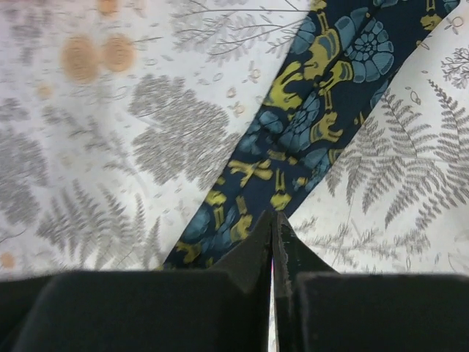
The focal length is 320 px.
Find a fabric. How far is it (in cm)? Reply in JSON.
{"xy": [355, 42], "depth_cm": 20.4}
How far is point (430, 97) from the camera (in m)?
0.202
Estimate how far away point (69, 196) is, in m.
0.307
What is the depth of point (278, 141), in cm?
23.2
